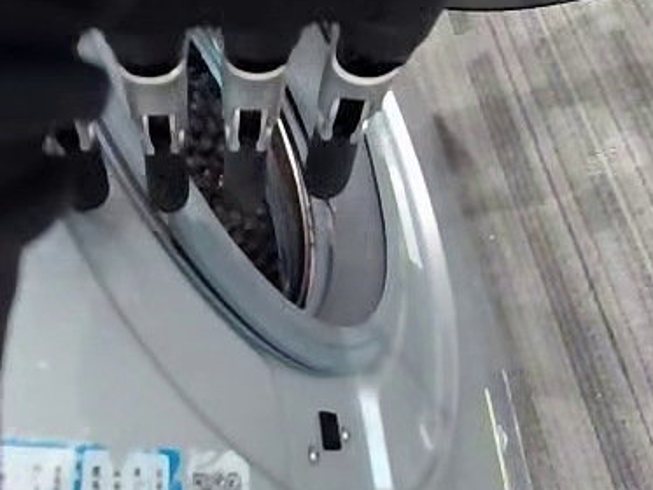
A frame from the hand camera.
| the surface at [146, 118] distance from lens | 0.177 m |
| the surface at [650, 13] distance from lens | 0.829 m |
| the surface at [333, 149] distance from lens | 0.182 m |
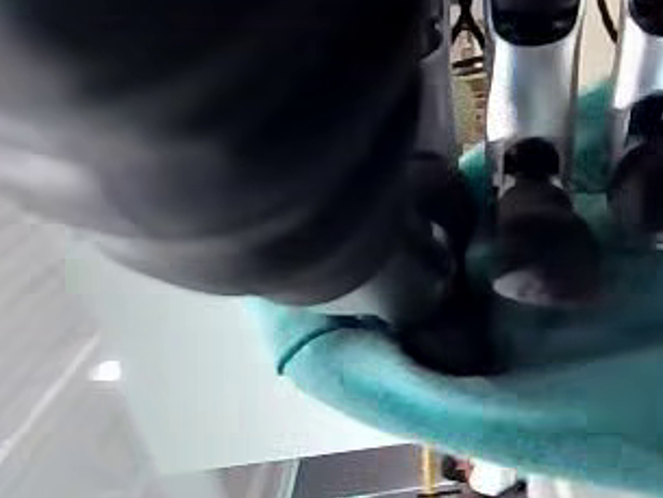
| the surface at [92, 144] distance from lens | 0.065 m |
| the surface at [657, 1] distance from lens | 0.100 m |
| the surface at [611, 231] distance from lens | 0.114 m |
